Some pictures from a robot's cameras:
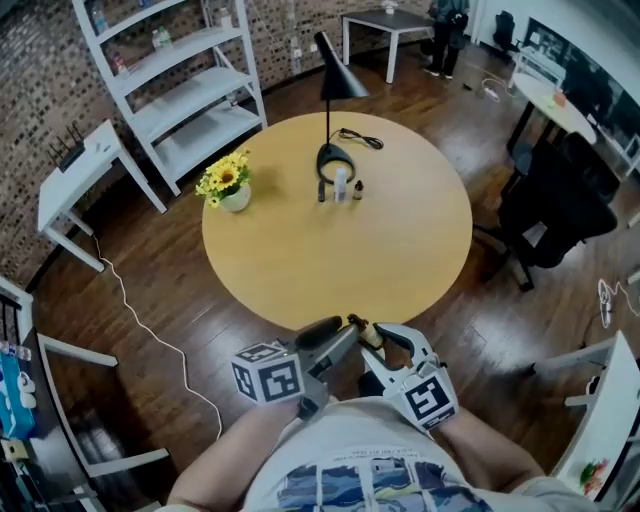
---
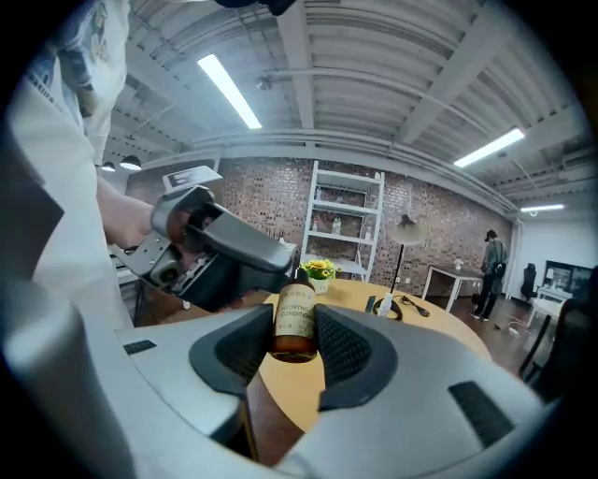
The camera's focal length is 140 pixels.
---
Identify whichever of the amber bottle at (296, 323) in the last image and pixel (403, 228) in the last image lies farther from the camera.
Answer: pixel (403, 228) in the last image
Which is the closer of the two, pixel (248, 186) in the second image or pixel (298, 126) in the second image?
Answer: pixel (298, 126) in the second image
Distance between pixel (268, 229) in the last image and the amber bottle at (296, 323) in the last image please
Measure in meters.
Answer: ~2.66 meters
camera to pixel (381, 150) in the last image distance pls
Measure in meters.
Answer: ~2.00 meters
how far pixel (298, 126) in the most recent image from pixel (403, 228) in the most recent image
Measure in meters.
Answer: ~2.71 meters
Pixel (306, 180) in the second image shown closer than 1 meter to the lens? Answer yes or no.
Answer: no
